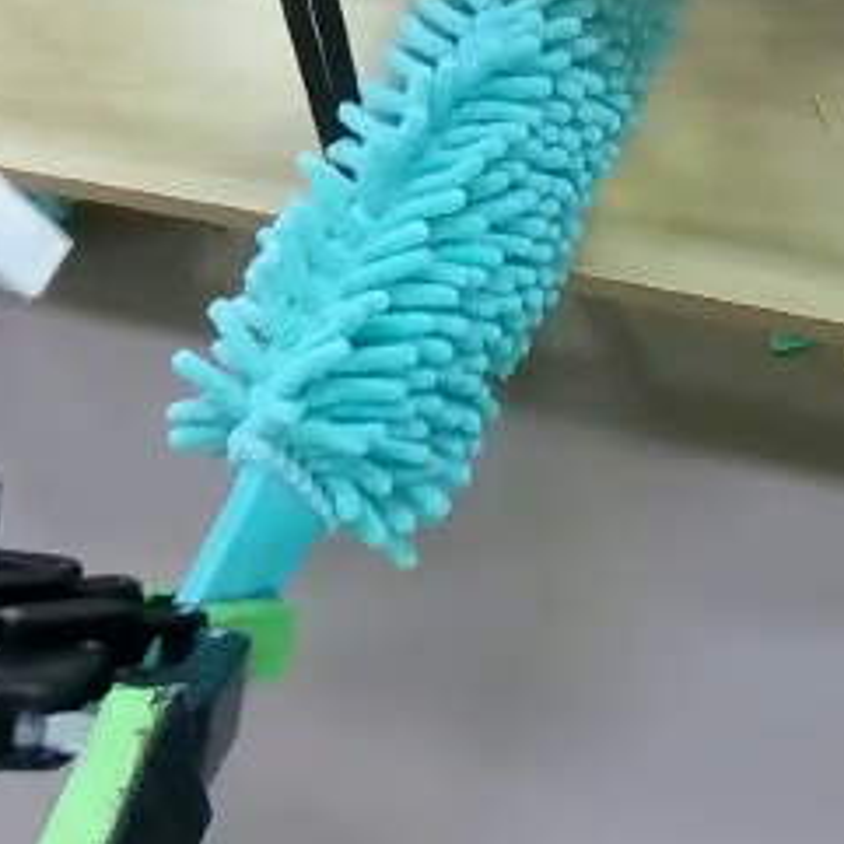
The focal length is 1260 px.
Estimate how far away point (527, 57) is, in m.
0.392
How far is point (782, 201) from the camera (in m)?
0.528
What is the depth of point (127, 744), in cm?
12.4
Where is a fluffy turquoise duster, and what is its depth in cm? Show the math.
Pixel: (407, 278)
Endpoints: (285, 212), (529, 334)
Apparent span = √((529 − 285)² + (334 − 212)²) = 273 px
Physical span ≈ 8.5 cm
Distance = focal length × physical span ÷ apparent span = 1260 × 8.5 ÷ 273 = 39.2 cm
